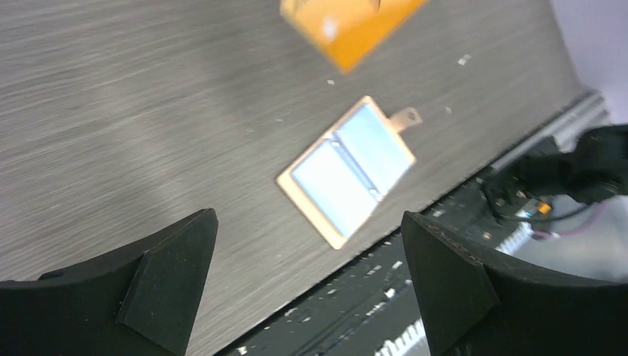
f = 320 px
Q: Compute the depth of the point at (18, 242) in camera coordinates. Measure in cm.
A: 24.1 cm.
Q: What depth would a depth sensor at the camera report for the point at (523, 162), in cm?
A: 48.1 cm.
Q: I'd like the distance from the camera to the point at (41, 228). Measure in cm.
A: 24.7 cm.
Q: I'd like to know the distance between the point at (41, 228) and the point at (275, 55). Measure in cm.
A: 26.2 cm.
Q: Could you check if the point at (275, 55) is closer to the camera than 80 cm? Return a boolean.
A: True
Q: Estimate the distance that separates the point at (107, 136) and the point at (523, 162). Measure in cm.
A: 53.7 cm.
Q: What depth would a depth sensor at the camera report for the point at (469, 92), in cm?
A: 46.9 cm.
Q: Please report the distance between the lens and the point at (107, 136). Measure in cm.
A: 27.2 cm.
